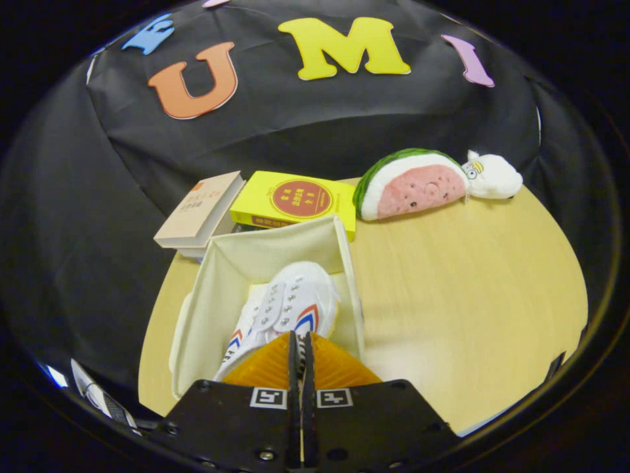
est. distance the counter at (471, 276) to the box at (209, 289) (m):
0.437
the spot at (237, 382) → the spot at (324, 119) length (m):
0.632
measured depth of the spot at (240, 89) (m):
0.420
